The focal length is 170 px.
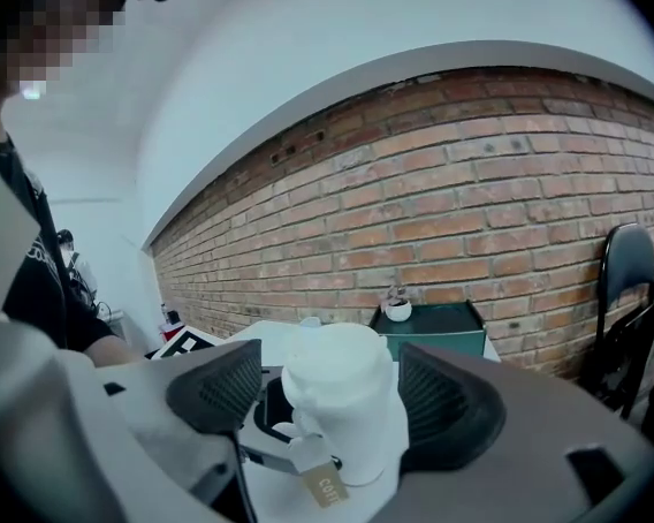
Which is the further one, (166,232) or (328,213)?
(166,232)

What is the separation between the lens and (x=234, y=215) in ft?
2.343

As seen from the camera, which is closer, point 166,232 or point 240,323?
point 240,323

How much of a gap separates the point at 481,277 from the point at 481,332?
0.164 m

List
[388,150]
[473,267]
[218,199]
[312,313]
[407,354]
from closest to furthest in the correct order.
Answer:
[407,354]
[473,267]
[388,150]
[312,313]
[218,199]

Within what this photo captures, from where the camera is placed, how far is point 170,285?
1358 mm

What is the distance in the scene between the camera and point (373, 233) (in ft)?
1.503

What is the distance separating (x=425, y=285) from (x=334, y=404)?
1.349 feet

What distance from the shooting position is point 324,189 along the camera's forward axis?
1.643ft

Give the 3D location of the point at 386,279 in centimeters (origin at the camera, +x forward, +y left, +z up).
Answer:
(46.2, -16.3, -5.0)

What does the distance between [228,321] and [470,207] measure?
1.149 m

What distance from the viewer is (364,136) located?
0.417 m

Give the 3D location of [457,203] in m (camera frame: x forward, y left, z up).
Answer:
(0.349, -0.318, 0.139)

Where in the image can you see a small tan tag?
(325,486)

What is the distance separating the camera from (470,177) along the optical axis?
32.2cm

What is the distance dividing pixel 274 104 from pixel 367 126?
0.272m

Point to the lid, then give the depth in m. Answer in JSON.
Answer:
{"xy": [337, 376], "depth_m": 0.099}

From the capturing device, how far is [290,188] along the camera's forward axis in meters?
0.554

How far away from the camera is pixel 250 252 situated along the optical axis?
69.6 cm
